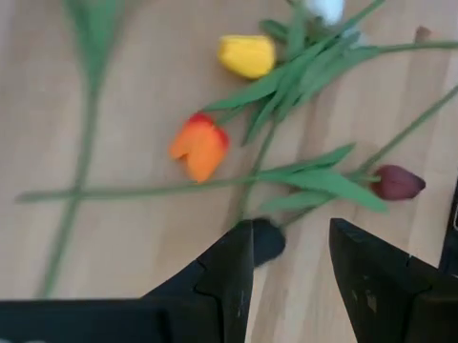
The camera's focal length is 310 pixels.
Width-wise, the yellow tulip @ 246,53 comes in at 0.030 metres.
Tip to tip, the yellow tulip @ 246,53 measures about 0.044 metres.
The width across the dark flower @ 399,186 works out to 0.041 metres.
